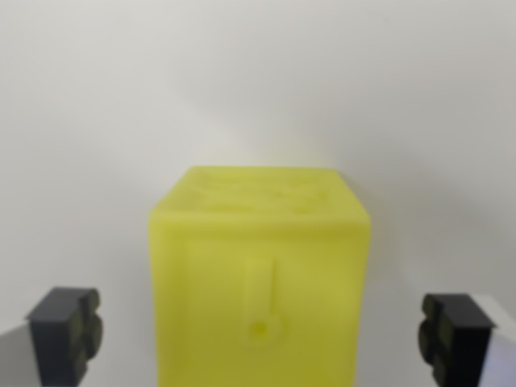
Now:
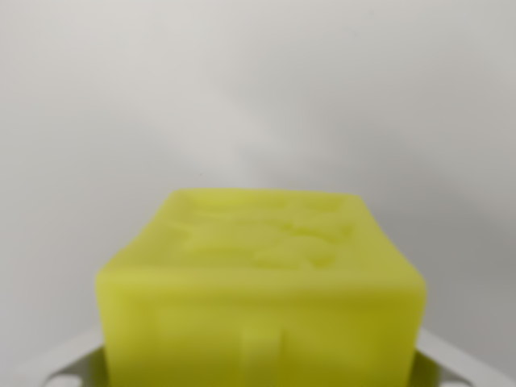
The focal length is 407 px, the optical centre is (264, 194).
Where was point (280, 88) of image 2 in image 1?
[285, 93]
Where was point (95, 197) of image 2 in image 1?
[42, 238]
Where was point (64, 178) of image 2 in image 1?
[0, 215]
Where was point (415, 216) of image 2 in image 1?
[465, 259]
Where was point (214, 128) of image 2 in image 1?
[197, 147]
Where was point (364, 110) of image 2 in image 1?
[399, 122]
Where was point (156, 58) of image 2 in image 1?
[117, 54]
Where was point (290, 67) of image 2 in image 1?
[299, 64]
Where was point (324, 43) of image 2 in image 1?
[346, 32]
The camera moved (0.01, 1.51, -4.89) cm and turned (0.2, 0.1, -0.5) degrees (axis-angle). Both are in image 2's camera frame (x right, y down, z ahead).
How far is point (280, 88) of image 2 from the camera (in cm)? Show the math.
Same point in image 1: (285, 93)
Lens distortion: small
Corrected for the turn = (285, 93) rotated by (-0.2, -0.1, 0.5) degrees = (285, 95)
Parallax in y = 95 - 88 = 7 px, too small to triangulate
Estimated depth ≈ 18.8 cm
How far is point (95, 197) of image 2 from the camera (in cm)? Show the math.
Same point in image 1: (42, 238)
Lens distortion: small
Corrected for the turn = (42, 238) rotated by (-0.2, -0.1, 0.5) degrees = (41, 238)
Parallax in x = 41 - 95 = -54 px
Pixels from centre = 41 - 264 = -223 px
Depth = (focal length · move right - pixels from centre · move ahead) / parallax = (407 · 0.01 - (-223) · (-4.89)) / (-54) = (4.07 - 1090.47) / (-54) = -1086.4 / (-54) = 20.1 cm
